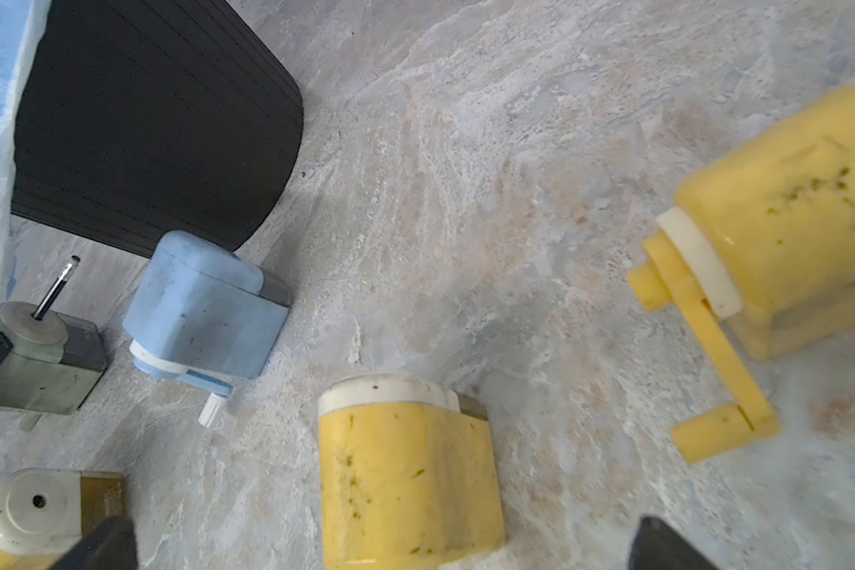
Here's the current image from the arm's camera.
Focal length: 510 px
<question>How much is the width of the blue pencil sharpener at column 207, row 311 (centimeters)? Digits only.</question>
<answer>8</answer>
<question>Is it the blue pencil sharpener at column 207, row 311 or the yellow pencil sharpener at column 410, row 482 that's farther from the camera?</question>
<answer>blue pencil sharpener</answer>
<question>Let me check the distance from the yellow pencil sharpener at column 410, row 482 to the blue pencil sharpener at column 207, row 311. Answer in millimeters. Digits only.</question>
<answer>164</answer>
